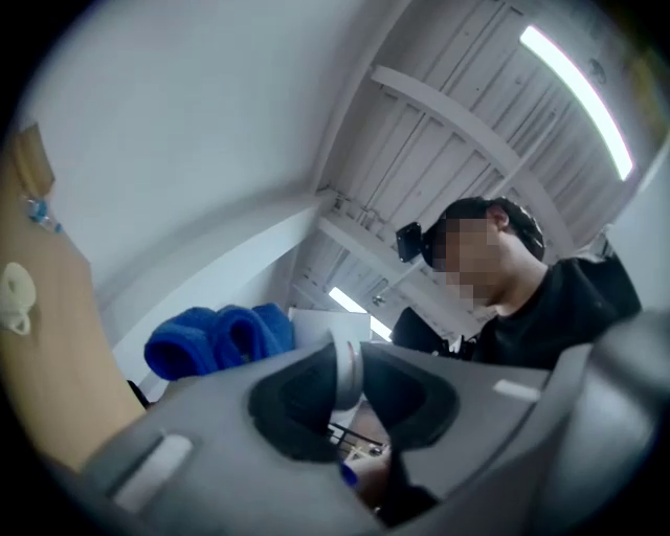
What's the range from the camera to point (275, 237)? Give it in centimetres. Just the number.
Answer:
132.5
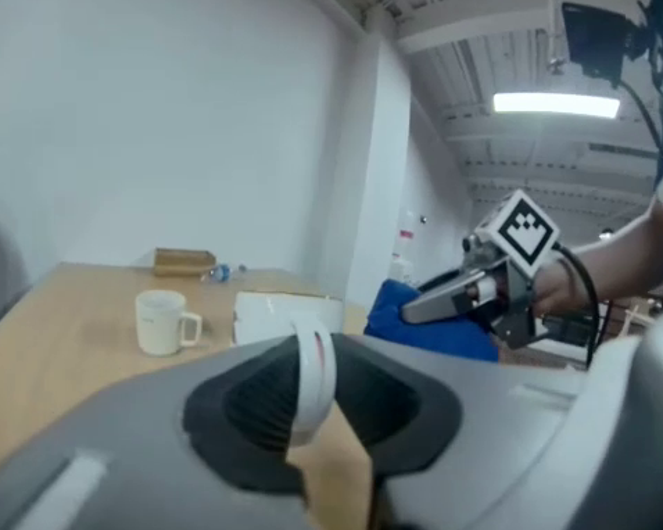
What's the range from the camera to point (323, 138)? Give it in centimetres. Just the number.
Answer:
111.8
